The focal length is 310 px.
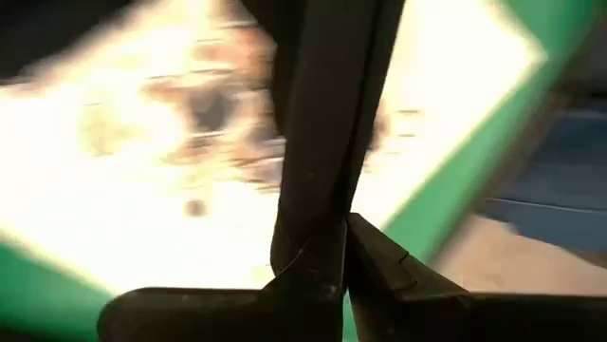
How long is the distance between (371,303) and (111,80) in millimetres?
185

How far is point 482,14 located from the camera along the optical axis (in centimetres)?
18.7

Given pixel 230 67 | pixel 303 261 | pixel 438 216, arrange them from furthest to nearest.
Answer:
pixel 438 216 → pixel 230 67 → pixel 303 261

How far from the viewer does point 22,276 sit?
21.4cm

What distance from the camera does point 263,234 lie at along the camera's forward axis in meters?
0.22

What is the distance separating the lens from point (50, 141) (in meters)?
0.19

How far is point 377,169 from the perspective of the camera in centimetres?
21.4

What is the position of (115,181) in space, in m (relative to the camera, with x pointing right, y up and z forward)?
(-0.124, -0.005, 0.198)

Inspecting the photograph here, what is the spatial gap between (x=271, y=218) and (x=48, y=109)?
0.492 feet

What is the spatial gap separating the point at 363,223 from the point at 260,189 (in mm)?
126

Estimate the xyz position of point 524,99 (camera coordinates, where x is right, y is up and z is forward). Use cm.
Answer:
(15.1, 5.2, 21.1)

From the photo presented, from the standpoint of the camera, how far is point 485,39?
192 mm

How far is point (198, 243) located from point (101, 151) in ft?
0.28

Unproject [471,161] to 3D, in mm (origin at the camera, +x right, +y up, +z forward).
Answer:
(121, 10, 223)

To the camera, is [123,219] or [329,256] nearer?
[329,256]

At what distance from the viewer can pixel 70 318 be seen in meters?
0.23

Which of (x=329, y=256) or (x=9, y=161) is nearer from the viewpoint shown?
(x=329, y=256)

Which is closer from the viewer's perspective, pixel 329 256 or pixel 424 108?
pixel 329 256

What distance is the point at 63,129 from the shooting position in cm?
18.4

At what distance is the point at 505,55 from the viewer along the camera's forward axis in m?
0.20

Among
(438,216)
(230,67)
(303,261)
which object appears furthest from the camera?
(438,216)

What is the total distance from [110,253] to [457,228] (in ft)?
0.86

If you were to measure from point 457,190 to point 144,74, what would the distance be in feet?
0.74
